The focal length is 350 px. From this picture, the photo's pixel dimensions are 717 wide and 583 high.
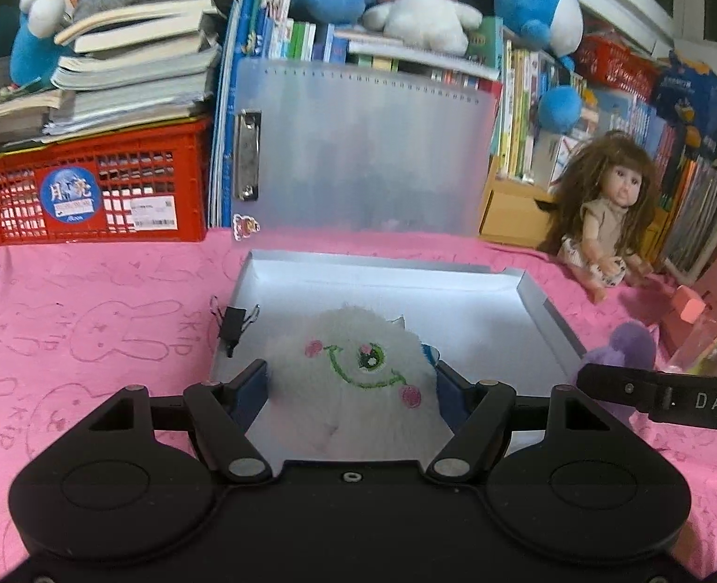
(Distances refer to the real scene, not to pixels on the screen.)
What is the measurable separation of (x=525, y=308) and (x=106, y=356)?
1.341 ft

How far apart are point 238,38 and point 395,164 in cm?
23.8

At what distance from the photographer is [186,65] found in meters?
0.267

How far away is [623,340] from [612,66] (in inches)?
23.22

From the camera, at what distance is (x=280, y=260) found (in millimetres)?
326

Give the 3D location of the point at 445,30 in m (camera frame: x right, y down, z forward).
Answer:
(0.119, -0.346, 0.359)

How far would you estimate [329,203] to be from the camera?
0.405 meters

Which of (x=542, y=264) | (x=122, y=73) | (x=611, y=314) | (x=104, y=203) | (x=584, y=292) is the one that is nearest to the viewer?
(x=122, y=73)

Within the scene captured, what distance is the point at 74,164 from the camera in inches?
11.59

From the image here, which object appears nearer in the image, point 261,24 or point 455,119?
point 261,24

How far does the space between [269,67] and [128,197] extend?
0.221 m

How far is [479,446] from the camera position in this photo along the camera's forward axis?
6.7cm

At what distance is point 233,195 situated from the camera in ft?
1.154

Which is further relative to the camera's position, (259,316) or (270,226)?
(270,226)

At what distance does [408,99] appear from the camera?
1.189 feet

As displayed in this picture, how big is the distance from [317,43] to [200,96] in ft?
0.485

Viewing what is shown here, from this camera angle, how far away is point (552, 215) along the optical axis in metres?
0.487

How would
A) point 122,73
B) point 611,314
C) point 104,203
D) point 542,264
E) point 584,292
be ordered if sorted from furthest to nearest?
1. point 542,264
2. point 584,292
3. point 611,314
4. point 104,203
5. point 122,73

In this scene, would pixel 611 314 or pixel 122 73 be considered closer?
pixel 122 73

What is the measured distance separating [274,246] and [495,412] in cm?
33.9

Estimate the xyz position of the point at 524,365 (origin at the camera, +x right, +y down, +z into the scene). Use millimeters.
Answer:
(150, 67, 286)

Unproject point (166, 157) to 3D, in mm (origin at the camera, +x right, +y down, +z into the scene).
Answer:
(-213, -148, 325)

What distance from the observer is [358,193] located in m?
0.410
